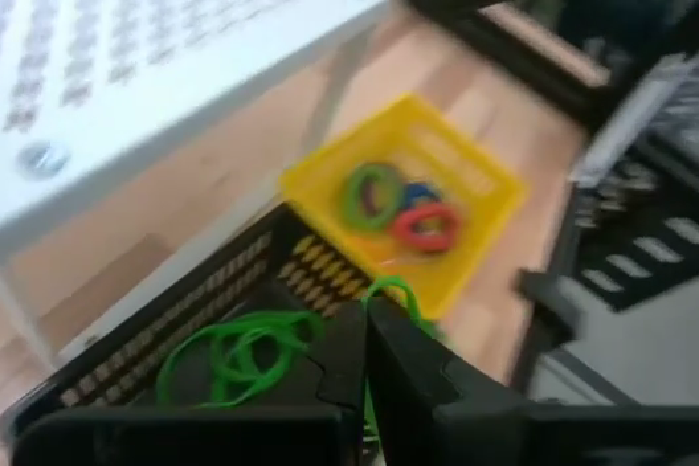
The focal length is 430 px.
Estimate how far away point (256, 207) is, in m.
0.289
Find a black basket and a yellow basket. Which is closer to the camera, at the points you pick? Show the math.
Black basket: pixel (662, 219), depth ≈ 51.9 cm
Yellow basket: pixel (407, 139), depth ≈ 33.5 cm
Depths: 33.5 < 51.9
Closer to the camera: yellow basket
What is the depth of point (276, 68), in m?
0.157
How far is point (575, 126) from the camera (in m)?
0.507
